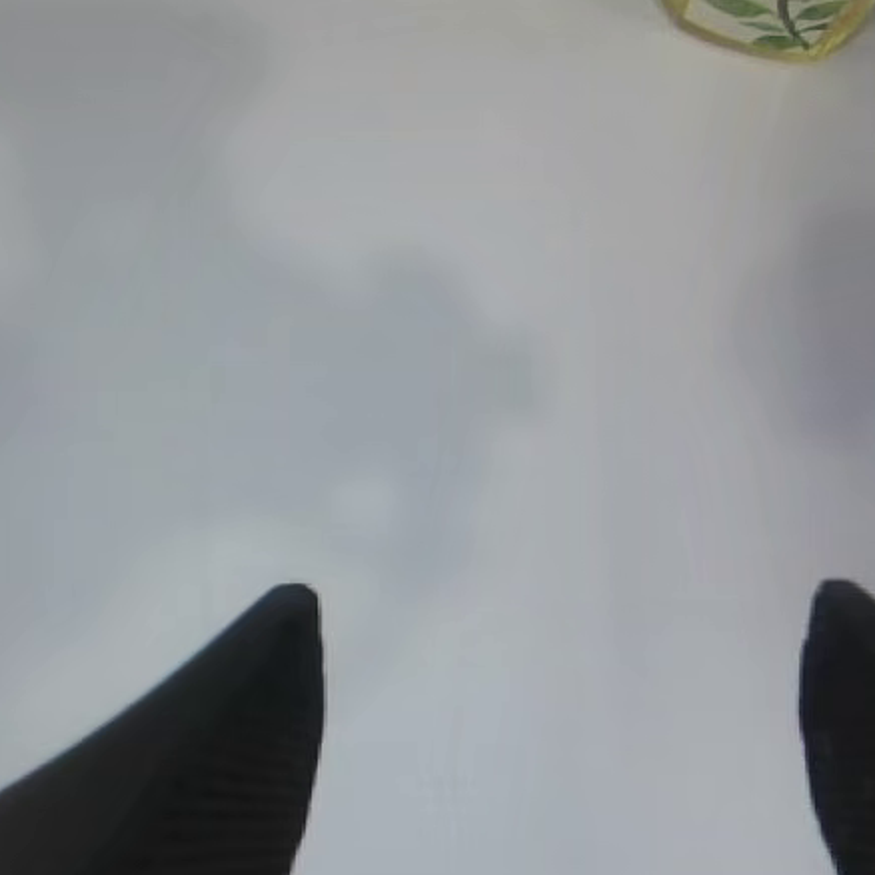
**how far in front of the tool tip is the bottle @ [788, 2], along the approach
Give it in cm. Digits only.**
17.4

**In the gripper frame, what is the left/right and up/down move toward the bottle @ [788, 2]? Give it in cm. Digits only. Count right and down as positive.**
5.9, -7.5

